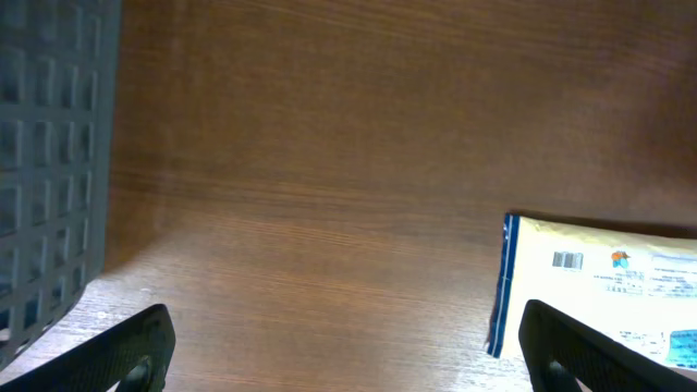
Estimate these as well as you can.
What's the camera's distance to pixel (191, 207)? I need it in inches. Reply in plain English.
Measured from the camera, pixel (191, 207) is 12.5 inches away.
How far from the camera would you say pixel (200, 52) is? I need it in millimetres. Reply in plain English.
Pixel (200, 52) sits 297 millimetres from the camera.
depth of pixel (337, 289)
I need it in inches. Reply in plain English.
Seen from the camera, pixel (337, 289) lies at a depth of 13.1 inches.
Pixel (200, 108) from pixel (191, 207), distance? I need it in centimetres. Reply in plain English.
Measured point to point, pixel (200, 108) and pixel (191, 207) are 8.8 centimetres apart.
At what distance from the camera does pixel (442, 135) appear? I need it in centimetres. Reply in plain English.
Pixel (442, 135) has a depth from the camera of 31.3 centimetres.
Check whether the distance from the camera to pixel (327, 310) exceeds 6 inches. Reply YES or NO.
YES
